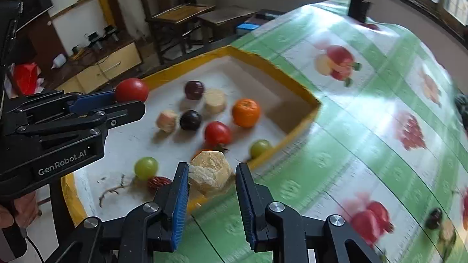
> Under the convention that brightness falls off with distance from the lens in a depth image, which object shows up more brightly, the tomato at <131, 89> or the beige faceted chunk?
The beige faceted chunk.
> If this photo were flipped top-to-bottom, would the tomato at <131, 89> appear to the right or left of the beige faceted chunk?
Left.
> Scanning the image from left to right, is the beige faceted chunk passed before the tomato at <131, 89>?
No.
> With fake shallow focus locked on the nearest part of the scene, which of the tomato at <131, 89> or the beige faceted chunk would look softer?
The tomato.
